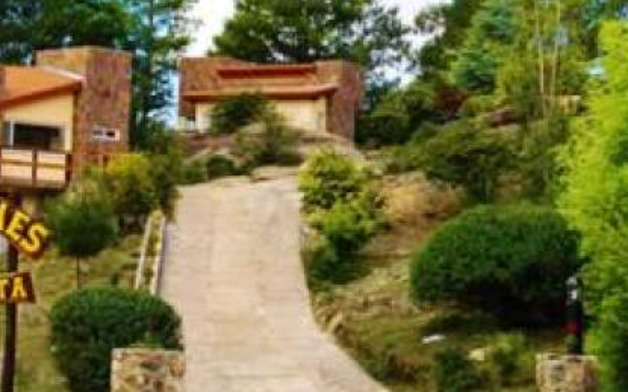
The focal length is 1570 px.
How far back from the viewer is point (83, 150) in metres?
48.2

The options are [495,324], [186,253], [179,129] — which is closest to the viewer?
[495,324]

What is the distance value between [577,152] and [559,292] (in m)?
3.39

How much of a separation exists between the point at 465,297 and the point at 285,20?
117 ft

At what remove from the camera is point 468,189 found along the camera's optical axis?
37.5m

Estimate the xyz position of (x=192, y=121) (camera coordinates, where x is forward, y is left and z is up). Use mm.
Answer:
(59381, 4558, 2794)

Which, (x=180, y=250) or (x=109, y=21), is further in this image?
(x=109, y=21)

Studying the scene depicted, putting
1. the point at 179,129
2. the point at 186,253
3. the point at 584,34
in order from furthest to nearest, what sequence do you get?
1. the point at 179,129
2. the point at 584,34
3. the point at 186,253

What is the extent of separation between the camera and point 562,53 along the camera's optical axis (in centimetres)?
4364

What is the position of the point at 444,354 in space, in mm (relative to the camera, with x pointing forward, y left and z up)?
(23588, -1949, -2378)

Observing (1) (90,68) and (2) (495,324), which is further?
(1) (90,68)

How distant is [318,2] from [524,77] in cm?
2112

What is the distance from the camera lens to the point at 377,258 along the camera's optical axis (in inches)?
1400

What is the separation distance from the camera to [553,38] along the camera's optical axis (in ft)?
147

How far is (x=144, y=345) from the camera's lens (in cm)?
2245

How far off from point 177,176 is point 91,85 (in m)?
7.18

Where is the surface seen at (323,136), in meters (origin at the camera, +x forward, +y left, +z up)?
(53.48, -0.31, 2.01)

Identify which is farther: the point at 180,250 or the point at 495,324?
the point at 180,250

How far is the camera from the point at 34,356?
90.1 feet

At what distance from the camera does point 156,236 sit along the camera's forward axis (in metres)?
37.1

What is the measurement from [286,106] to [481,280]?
2966 cm

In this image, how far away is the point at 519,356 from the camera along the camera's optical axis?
25150 mm

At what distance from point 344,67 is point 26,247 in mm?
32836
